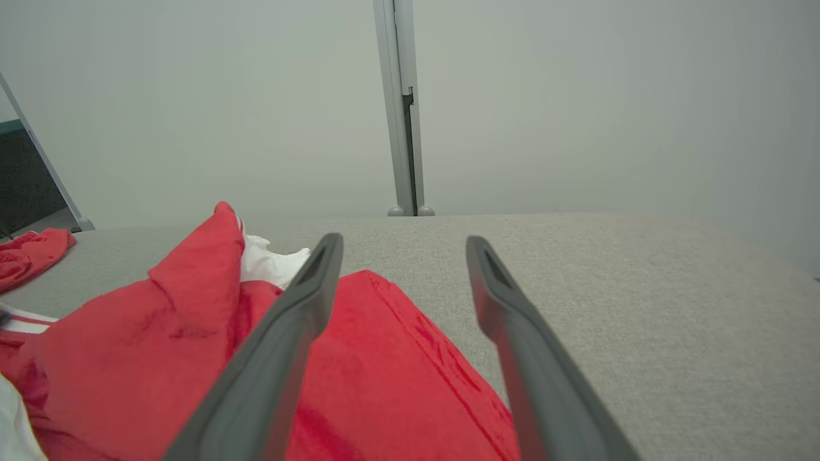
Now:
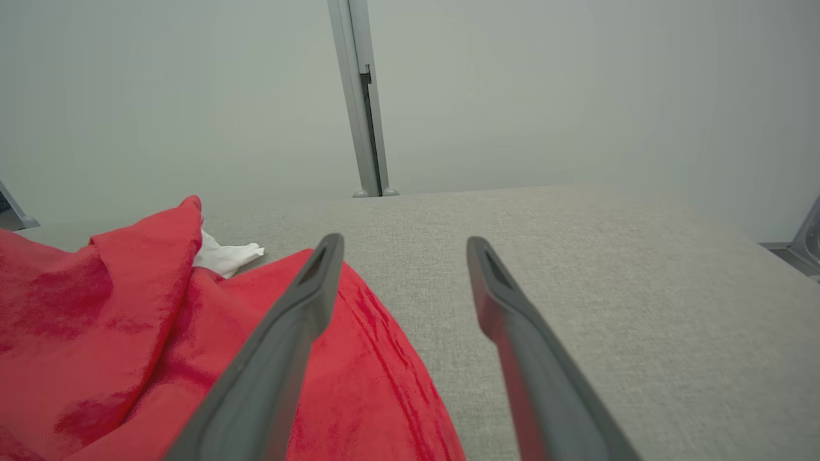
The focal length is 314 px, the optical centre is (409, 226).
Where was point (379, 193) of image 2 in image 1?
[414, 210]
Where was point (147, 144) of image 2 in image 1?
[198, 156]
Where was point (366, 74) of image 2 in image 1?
[409, 96]
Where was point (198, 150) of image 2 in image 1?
[245, 163]
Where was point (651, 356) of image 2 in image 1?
[714, 399]
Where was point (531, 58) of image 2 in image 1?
[574, 83]
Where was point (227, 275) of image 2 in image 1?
[284, 287]
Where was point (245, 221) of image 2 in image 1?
[293, 236]
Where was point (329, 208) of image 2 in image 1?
[373, 226]
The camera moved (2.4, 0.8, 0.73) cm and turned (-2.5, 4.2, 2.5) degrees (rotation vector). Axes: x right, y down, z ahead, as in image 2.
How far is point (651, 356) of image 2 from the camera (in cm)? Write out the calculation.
In image 1: (714, 399)
Lens distortion: too large to triangulate
Estimated depth ≈ 18.4 cm
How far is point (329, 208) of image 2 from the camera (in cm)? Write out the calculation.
In image 1: (373, 226)
Lens distortion: small
With the camera's turn undone = (373, 226) rotated by (2.5, -4.2, -2.5) degrees = (349, 214)
Shift in x = 349 − 329 = 20 px
Pixels from centre = 349 − 409 = -60 px
Depth = (focal length × move right − pixels from centre × move ahead) ÷ shift = (314 × 2.4 − (-60) × 0.73) ÷ 20 = (753.6 − (-43.8)) ÷ 20 = 797.4 ÷ 20 = 39.9 cm
